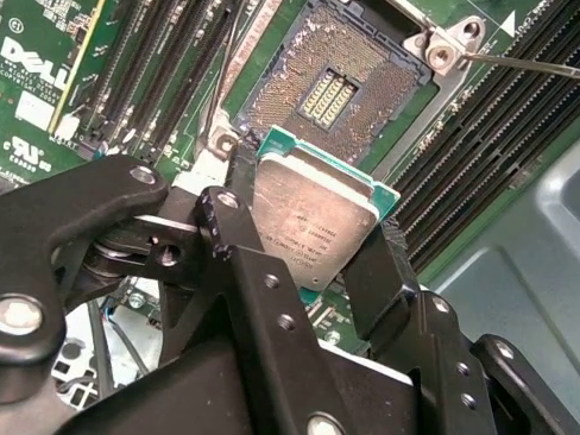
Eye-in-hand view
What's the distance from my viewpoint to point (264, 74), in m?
0.175 meters
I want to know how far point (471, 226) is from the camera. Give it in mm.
205 millimeters
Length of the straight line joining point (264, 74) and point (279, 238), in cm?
6.5 centimeters
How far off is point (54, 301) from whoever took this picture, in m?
0.065 meters
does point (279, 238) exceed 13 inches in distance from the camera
no
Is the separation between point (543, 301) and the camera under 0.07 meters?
no
